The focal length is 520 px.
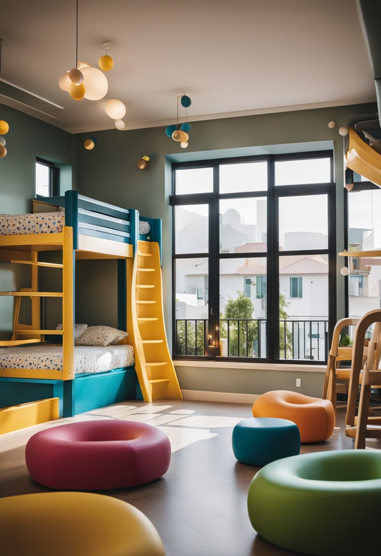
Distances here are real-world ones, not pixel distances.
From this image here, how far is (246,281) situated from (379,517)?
15.1 ft

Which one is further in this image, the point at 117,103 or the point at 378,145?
the point at 117,103

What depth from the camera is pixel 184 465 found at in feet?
12.5

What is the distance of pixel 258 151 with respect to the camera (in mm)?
6609

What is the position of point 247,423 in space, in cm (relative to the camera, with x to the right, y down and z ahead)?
(42, 109, 387)

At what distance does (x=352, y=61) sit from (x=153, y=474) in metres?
4.18

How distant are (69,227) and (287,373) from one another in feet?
10.1

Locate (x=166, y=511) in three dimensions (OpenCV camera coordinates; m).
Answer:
(-0.14, 1.32, 2.93)

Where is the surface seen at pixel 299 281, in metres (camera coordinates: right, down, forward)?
(1.35, 0.04, 6.42)

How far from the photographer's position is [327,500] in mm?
2250

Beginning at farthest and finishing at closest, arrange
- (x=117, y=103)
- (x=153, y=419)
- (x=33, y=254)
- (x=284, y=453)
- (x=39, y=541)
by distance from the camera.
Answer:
(x=33, y=254)
(x=153, y=419)
(x=117, y=103)
(x=284, y=453)
(x=39, y=541)

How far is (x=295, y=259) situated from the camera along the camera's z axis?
6.48m

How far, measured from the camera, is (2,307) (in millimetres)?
5977

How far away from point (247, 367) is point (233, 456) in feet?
7.85

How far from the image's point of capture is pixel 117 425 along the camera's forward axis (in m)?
3.72

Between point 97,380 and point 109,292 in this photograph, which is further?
point 109,292

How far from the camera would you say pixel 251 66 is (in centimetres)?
518

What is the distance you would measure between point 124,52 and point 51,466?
369 centimetres

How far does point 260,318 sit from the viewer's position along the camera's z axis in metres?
6.59

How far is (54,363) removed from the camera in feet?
17.0

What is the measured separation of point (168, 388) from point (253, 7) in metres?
4.43

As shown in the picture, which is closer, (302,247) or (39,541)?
(39,541)

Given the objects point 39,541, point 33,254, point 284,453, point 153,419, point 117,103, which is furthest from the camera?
point 33,254
